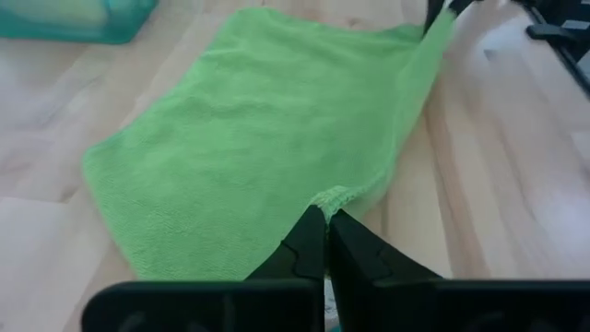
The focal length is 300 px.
Prompt: Tell which is farther away: the spot at 6,132 or the spot at 213,211.
Response: the spot at 6,132

Prompt: Which object has the greater depth, the spot at 490,138 or the spot at 418,231?
Response: the spot at 490,138

Prompt: What's the range from the camera to the spot at 35,82?
Response: around 0.303 m

Prompt: Looking at this photo, what's the depth of the spot at 525,220?
Response: around 0.228 m

Prompt: Find the depth of the spot at 340,250.
Response: around 0.079 m

Prompt: How far apart are the spot at 490,138 and the spot at 35,82 in real space, point to point?
Response: around 0.457 m

